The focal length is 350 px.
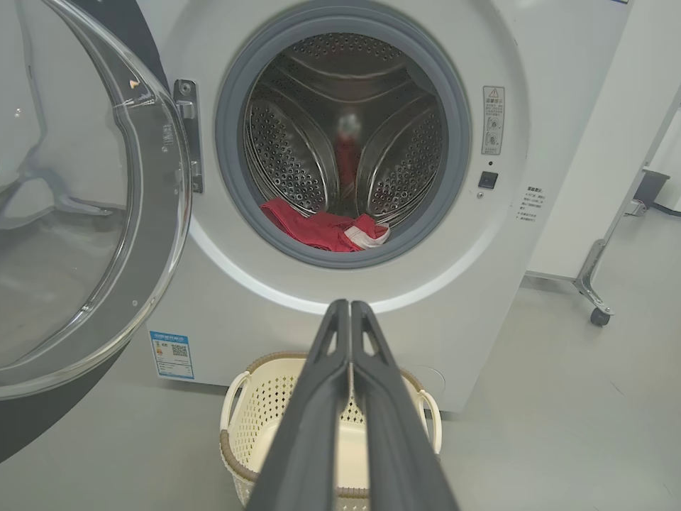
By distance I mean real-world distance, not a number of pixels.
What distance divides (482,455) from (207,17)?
76.8 cm

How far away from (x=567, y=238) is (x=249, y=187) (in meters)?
1.044

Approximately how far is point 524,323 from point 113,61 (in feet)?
3.538

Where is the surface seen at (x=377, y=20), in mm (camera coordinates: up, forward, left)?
(256, 385, -40)

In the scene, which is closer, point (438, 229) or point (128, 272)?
point (128, 272)

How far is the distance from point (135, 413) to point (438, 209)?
591 millimetres

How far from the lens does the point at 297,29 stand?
0.401 meters

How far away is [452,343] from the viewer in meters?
0.552

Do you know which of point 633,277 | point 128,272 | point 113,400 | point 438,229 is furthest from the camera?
point 633,277

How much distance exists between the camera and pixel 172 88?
0.427 meters

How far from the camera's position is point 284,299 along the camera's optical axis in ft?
1.745

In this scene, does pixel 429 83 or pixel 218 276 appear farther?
pixel 218 276

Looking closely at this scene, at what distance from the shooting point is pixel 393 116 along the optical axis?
711 mm

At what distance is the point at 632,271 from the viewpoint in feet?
4.876

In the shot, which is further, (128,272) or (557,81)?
(557,81)

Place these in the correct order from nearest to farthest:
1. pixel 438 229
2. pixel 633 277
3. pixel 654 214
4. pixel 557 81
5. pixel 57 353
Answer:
pixel 57 353 < pixel 557 81 < pixel 438 229 < pixel 633 277 < pixel 654 214

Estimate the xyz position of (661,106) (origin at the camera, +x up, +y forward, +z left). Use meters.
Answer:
(0.400, 0.894, -0.855)

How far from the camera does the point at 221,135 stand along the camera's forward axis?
0.447 meters

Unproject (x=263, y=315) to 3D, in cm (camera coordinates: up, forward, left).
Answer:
(-9.3, 53.6, 11.8)

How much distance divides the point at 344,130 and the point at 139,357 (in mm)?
620

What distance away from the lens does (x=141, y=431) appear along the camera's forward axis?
0.543 m

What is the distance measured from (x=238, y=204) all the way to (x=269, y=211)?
0.152 ft

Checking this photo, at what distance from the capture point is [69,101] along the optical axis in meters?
0.269
